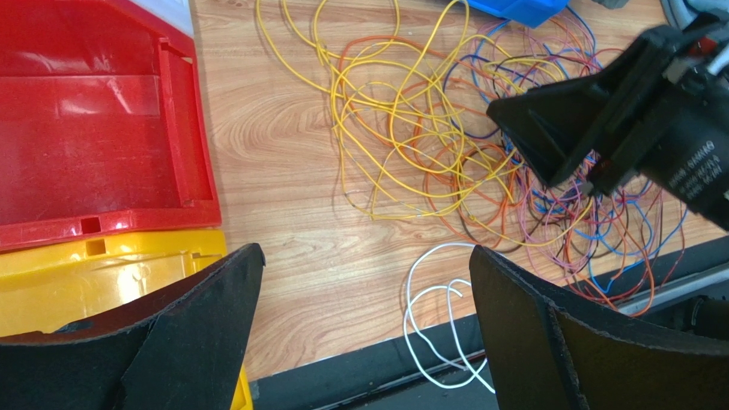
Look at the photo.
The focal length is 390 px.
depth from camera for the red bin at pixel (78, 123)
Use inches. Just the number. 9.5
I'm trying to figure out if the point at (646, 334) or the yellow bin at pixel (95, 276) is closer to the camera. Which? point at (646, 334)
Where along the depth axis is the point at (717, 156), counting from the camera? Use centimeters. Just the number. 18.5
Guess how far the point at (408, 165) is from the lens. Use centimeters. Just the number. 32.6
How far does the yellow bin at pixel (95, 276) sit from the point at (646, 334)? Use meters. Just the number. 0.270
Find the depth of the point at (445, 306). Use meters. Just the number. 0.322
